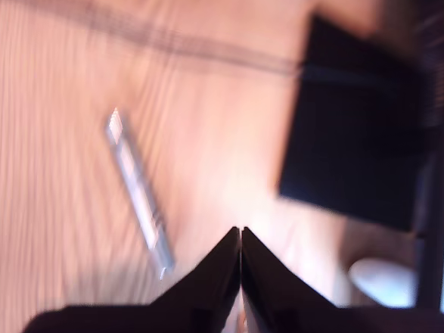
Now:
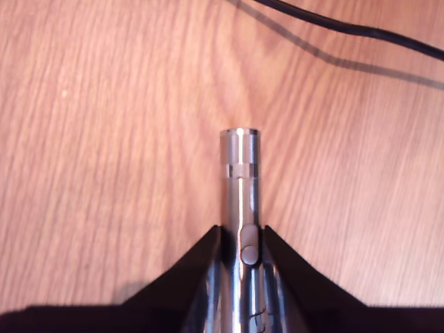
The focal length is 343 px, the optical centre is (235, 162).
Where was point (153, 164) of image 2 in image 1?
[68, 130]
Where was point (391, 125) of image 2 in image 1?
[224, 93]
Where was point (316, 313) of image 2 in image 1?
on the gripper
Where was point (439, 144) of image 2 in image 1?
[255, 103]
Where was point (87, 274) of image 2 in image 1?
[34, 203]
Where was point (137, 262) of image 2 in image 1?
[66, 193]
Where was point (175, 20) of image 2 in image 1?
[69, 32]
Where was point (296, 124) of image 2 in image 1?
[162, 97]
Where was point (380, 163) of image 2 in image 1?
[219, 117]
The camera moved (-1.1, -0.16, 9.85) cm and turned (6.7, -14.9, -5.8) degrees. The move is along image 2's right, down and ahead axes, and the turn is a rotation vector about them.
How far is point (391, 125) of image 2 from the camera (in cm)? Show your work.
Match in image 1: (224, 93)
Lens distortion: small
Corrected for the turn = (224, 93) rotated by (-6.7, 14.9, 5.8) degrees = (319, 137)
Parallax in x = 319 - 391 = -72 px
Pixels from centre = 319 - 235 = 84 px
Depth = (focal length · move right - pixels from centre · move ahead) / parallax = (343 · (-1.1) - 84 · 9.85) / (-72) = (-377.3 - 827.4) / (-72) = -1204.7 / (-72) = 16.7 cm
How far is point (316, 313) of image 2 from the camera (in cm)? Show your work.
Match in image 1: it moves with the camera, so can't triangulate
Depth ≈ 6.9 cm
